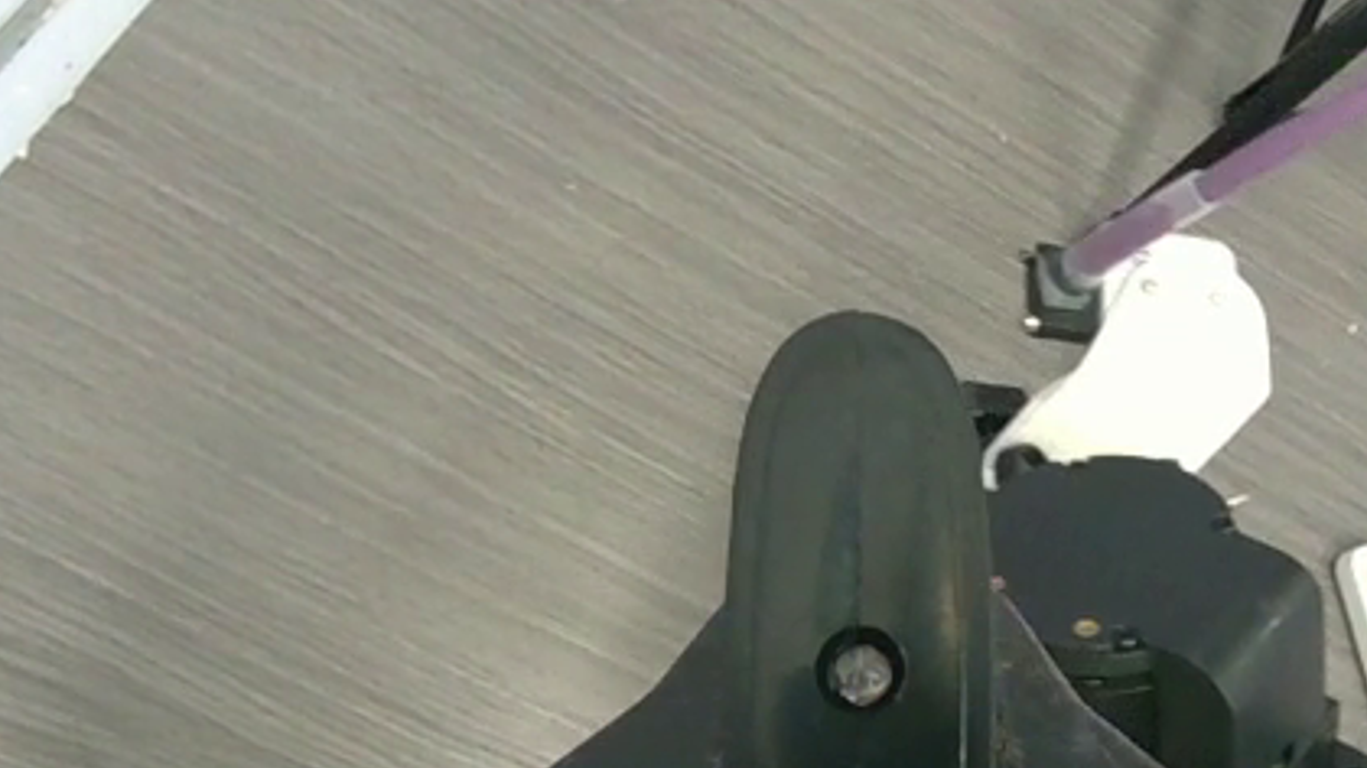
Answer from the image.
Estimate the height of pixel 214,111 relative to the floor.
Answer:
0mm
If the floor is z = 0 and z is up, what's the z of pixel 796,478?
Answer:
365mm
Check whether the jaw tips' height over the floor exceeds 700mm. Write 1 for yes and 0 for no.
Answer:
0
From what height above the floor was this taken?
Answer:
438mm
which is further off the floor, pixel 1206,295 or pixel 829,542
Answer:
Pixel 829,542
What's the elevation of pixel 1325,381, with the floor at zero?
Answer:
0mm
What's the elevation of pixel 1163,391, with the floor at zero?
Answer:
175mm
